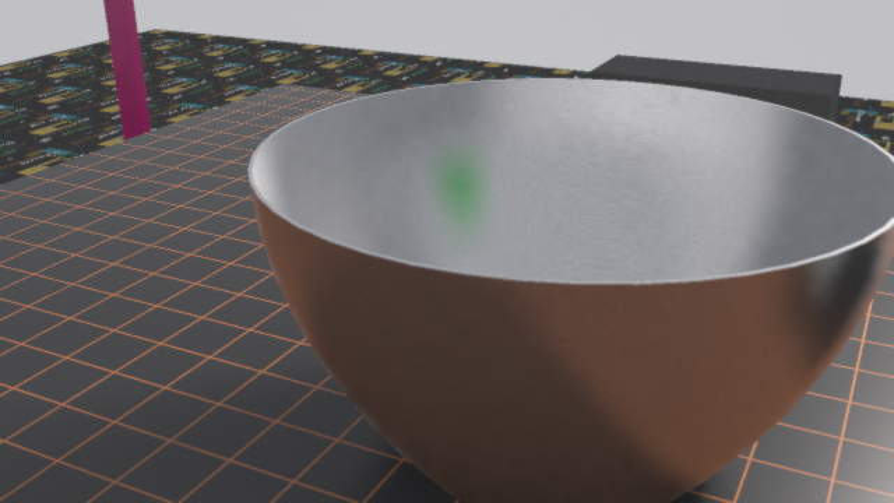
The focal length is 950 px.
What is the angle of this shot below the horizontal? approximately 23 deg
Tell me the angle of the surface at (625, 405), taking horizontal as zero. approximately 71 deg
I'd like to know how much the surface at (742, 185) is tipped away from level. approximately 72 deg
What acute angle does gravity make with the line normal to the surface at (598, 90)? approximately 86 deg
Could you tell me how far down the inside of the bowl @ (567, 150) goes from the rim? approximately 0.100 metres
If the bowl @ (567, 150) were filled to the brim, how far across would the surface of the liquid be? approximately 0.196 metres
